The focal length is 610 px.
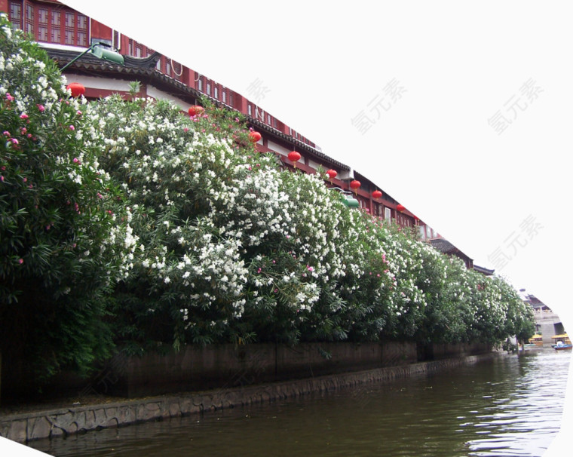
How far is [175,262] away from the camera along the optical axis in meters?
11.6

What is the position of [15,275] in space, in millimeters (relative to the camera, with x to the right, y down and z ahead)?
(-3586, 623, 8062)

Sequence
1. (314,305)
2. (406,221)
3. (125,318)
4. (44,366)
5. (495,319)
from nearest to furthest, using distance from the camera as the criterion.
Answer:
1. (44,366)
2. (125,318)
3. (314,305)
4. (495,319)
5. (406,221)

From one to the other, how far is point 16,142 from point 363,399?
9.76 meters

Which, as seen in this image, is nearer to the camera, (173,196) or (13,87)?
(13,87)

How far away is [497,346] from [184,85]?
3593 centimetres

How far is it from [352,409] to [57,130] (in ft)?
24.4

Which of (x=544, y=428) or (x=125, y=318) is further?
(x=125, y=318)

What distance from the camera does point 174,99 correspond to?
21984 mm

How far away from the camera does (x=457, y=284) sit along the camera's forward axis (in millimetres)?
31391

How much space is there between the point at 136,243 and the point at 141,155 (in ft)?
9.33

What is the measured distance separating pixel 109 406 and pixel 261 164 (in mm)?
6909

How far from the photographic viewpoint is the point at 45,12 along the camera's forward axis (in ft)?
66.9

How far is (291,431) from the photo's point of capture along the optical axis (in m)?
9.22

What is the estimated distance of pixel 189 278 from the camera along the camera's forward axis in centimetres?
1139

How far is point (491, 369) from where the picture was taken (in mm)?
26484

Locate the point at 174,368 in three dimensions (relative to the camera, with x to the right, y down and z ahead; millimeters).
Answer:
(-2410, 3010, 13117)

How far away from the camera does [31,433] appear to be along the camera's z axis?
8914 millimetres

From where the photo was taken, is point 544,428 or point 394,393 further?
point 394,393

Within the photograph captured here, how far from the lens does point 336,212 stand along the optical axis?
15695 millimetres

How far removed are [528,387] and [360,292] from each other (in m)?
5.04

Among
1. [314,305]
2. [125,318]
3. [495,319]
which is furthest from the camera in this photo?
[495,319]

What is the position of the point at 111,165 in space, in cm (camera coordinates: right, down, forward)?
(-389, -140, 1352)
